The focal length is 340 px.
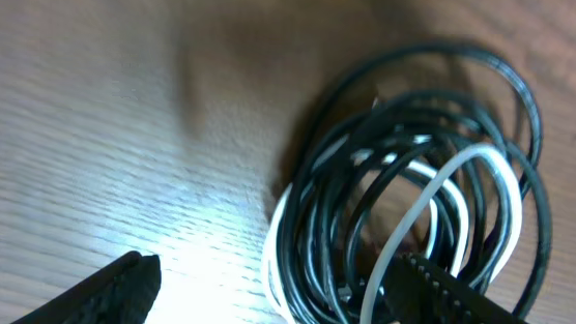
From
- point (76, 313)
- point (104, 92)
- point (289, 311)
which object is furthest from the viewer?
point (289, 311)

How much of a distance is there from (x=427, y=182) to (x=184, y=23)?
12.7 cm

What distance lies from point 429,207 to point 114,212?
0.489ft

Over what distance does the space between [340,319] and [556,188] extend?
137 mm

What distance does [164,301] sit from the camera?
0.162 meters

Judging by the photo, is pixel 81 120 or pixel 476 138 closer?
pixel 81 120

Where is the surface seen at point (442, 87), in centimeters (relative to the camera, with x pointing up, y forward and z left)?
(3.5, 15.8, -7.2)

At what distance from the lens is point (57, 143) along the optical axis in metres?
0.135

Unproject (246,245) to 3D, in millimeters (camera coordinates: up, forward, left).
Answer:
(-40, 162, 20)

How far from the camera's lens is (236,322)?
0.172m

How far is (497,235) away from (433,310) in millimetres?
105

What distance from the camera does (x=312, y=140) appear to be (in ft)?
0.504

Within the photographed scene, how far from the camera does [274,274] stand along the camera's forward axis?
15.2cm

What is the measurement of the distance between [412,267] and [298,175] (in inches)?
2.53

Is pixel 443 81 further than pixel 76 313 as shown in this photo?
Yes

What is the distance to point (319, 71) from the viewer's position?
147mm

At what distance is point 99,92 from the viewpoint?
133mm

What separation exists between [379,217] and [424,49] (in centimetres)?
8.2

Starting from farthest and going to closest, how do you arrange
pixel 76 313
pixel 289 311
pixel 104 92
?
pixel 289 311 > pixel 104 92 > pixel 76 313

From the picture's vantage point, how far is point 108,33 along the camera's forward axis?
0.420 feet

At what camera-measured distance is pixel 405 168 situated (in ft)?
0.486

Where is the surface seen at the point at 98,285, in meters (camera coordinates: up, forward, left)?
(-0.027, 0.071, 0.041)

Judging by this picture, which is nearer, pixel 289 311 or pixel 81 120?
pixel 81 120
